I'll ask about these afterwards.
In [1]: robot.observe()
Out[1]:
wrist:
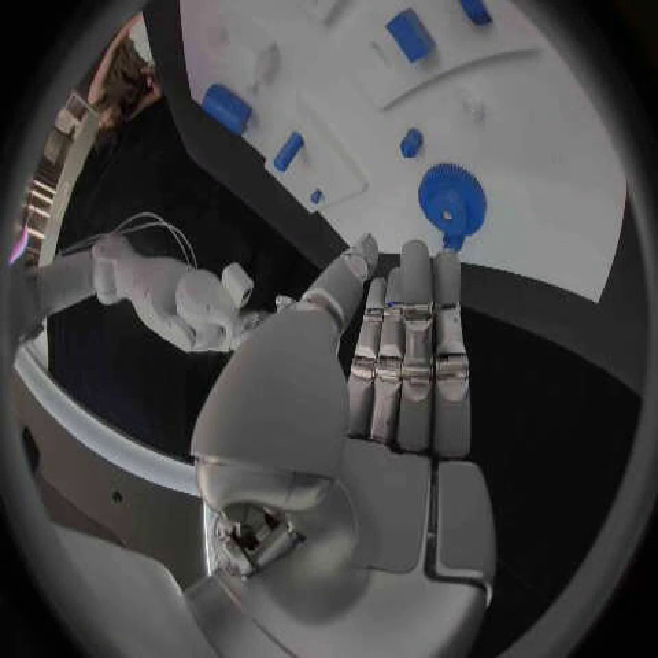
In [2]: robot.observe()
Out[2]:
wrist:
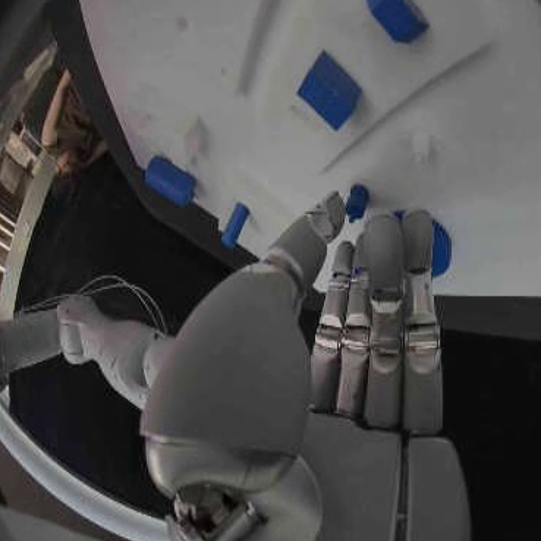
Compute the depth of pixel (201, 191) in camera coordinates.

26.4 cm

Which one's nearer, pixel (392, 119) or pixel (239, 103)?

pixel (392, 119)

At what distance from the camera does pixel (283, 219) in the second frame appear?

20.1 cm

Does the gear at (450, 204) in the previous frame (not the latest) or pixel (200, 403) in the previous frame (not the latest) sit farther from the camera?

pixel (200, 403) in the previous frame (not the latest)

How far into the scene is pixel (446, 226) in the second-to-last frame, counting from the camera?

13.0 cm

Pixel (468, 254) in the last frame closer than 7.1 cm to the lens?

no

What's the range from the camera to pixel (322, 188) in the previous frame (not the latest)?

22.9 cm

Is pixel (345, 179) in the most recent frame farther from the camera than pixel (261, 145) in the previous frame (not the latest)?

no

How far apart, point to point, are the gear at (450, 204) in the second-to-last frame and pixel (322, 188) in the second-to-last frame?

17.5 cm

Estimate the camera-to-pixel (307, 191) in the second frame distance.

15.6 cm

